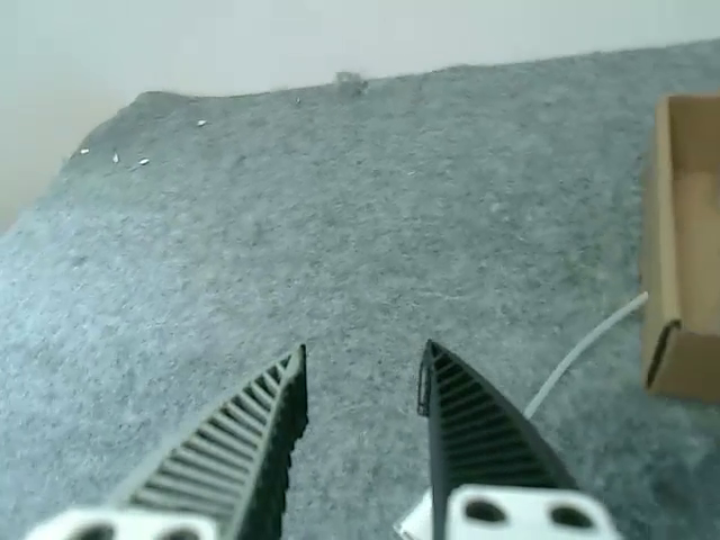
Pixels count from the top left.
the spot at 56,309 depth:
34.4 cm
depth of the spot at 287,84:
44.0 cm
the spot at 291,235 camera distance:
32.3 cm
